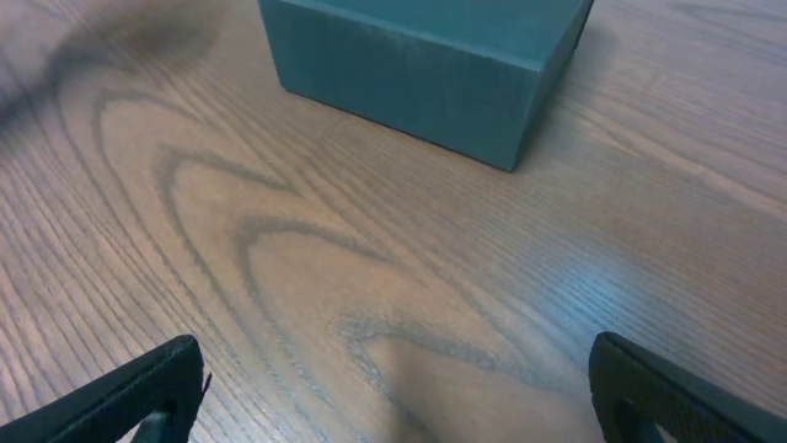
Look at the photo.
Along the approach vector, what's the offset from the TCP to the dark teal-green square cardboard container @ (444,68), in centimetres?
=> 17.9 cm.
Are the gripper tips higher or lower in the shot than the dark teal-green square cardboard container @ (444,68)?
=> Lower.
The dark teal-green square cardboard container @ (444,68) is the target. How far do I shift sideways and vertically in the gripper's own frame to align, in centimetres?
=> 3.1 cm right, 5.5 cm up.
